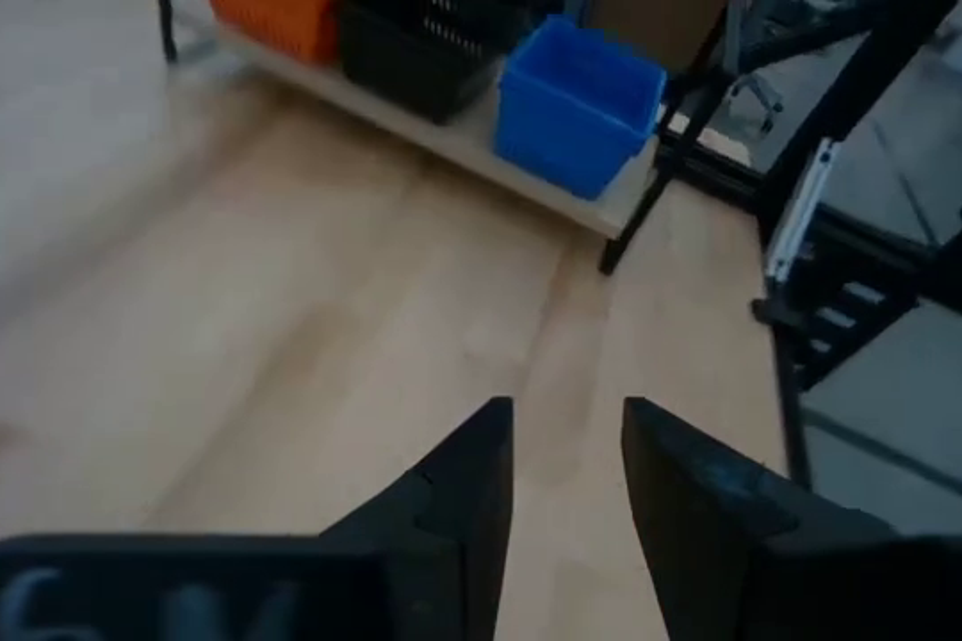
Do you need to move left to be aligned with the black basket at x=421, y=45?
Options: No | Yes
Yes
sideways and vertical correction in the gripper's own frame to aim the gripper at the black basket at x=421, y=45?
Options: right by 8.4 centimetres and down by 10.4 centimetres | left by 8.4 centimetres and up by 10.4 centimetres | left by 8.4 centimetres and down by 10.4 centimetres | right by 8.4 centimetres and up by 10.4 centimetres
left by 8.4 centimetres and up by 10.4 centimetres
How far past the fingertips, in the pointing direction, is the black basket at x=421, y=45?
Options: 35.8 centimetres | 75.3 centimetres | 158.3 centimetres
35.8 centimetres
